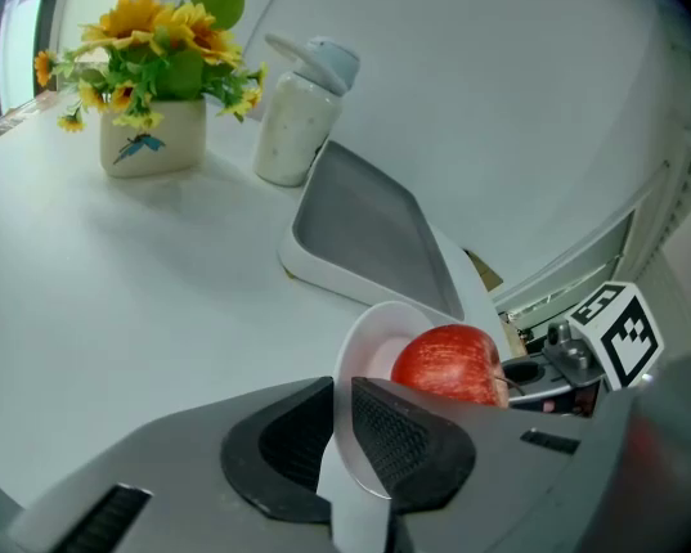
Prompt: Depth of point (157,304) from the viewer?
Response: 9.6 centimeters or so.

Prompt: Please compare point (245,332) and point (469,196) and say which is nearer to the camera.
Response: Point (245,332).

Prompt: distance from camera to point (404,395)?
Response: It's about 8.4 centimeters away.

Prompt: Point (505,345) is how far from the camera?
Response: Roughly 39.7 centimeters from the viewpoint.

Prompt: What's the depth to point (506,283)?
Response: The camera is 115.5 centimeters from point (506,283).

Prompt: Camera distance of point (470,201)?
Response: Roughly 64.8 centimeters from the viewpoint.

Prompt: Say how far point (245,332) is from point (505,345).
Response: Approximately 56.5 centimeters.

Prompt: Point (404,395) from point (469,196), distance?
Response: Around 78.2 centimeters, point to point.

